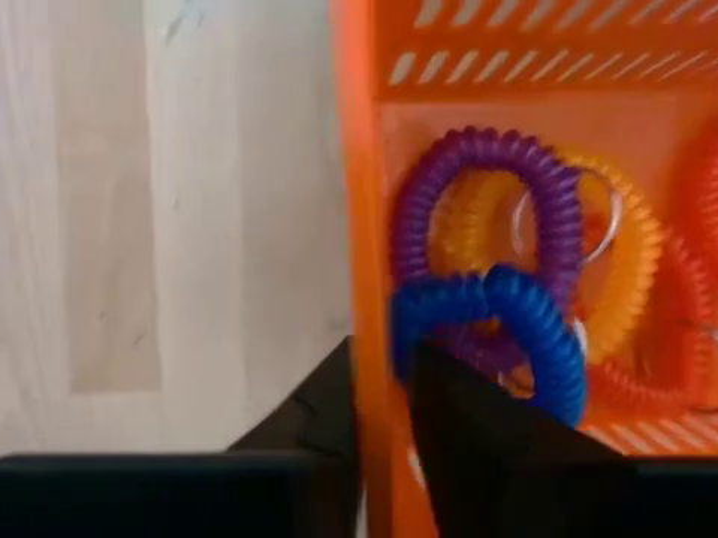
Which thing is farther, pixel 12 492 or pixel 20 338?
pixel 20 338

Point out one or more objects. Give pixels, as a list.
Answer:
- orange basket (560, 90)

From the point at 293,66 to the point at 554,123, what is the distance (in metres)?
0.140

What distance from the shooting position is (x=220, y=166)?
0.852 feet

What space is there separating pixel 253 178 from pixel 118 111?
7.8cm

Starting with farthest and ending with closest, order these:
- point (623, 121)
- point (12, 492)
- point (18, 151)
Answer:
point (18, 151) → point (623, 121) → point (12, 492)

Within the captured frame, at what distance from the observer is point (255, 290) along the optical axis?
0.877 ft

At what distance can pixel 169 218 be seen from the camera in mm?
258

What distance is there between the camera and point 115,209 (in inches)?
9.96

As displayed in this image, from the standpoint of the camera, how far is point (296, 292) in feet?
0.888

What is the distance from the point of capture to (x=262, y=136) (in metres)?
0.262

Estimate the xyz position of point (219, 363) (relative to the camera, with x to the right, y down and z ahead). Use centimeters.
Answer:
(-7.8, 5.3, 26.7)

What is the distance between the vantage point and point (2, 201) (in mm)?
244

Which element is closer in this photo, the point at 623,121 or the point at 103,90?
the point at 623,121

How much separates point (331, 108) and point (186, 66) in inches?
3.14

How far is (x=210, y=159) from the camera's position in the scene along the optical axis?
25.9cm

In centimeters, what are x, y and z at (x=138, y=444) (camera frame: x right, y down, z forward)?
(-12.3, 9.8, 26.3)

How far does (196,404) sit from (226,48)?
195 mm
